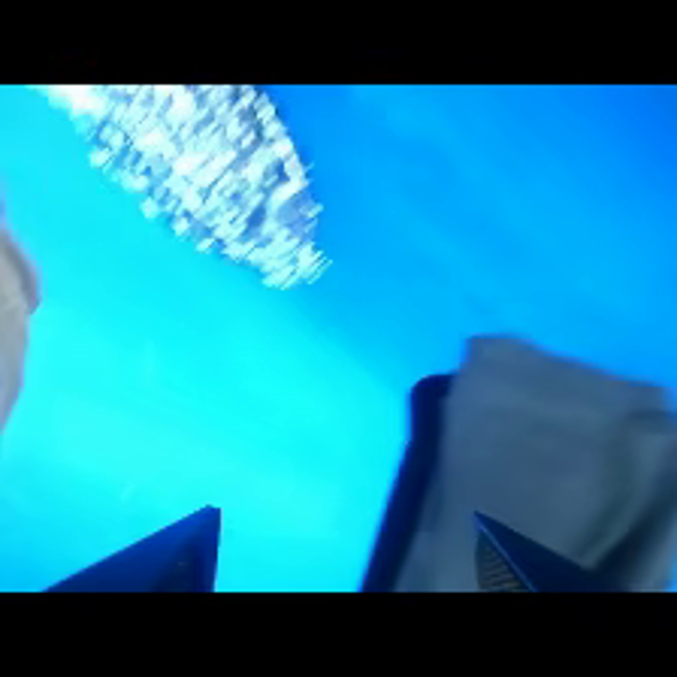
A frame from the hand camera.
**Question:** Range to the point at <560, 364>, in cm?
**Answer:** 58.3

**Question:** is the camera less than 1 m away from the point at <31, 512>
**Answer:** Yes

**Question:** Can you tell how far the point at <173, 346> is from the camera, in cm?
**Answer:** 51.2

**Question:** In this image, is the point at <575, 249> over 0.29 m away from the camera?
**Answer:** Yes

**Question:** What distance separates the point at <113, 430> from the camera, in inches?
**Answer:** 19.9

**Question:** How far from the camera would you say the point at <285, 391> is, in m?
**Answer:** 0.534

